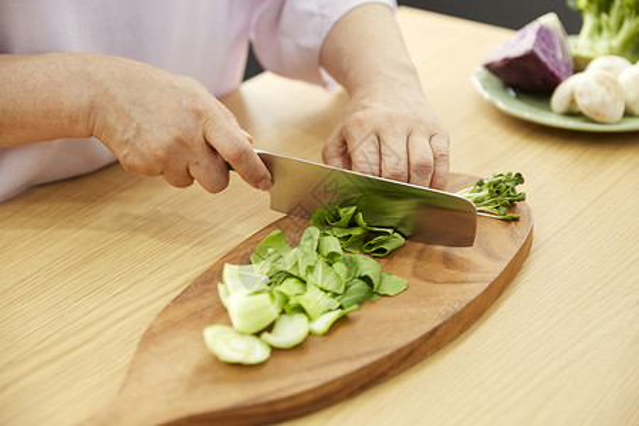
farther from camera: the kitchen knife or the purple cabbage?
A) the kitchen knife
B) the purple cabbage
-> B
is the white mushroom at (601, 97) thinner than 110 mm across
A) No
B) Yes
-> B
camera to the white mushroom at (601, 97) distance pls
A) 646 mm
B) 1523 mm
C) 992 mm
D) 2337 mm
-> C
